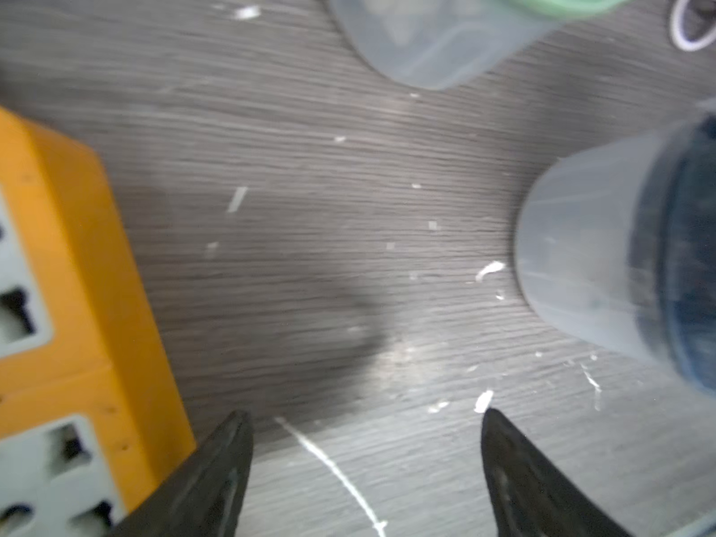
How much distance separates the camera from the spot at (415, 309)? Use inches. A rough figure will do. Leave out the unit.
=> 5
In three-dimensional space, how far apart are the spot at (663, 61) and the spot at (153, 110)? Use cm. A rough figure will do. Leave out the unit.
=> 26
